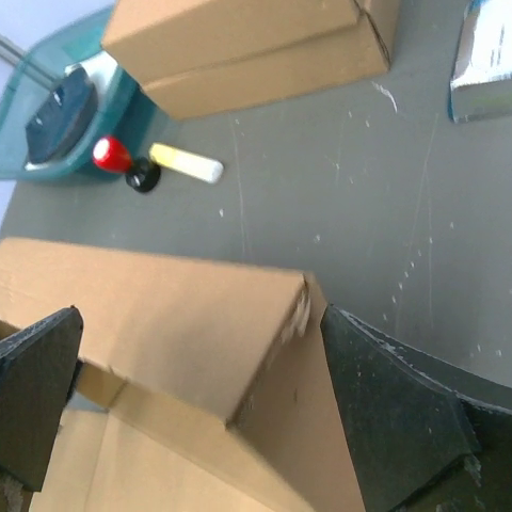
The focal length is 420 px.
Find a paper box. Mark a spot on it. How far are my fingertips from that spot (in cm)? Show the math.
Where the fingertips would meet: at (201, 316), depth ≈ 14.9 cm
Paper box: at (346, 56), depth ≈ 34.8 cm
Ahead = object depth - fingertip depth = 34.8 - 14.9 = 19.9 cm
Right of the fingertips ≈ 11.6 cm
Down from the fingertips ≈ -19.1 cm
Straight-line distance = sqrt(ahead^2 + right^2 + down^2) = sqrt(19.9^2 + 11.6^2 + (-19.1)^2) = 29.9 cm
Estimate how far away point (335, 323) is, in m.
0.135
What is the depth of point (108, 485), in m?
0.393
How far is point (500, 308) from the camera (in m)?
0.250
